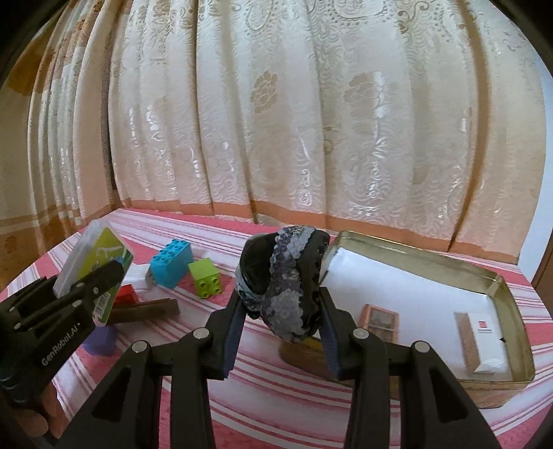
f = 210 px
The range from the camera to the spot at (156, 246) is 351 millimetres.
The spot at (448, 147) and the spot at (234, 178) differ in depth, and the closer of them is the spot at (448, 147).
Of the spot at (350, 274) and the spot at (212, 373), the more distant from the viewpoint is the spot at (350, 274).
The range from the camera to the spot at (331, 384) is 151 millimetres.
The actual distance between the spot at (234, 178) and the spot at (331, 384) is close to 370 millimetres.
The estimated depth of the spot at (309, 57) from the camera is 247 millimetres.
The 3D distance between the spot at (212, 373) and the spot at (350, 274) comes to 252 millimetres.
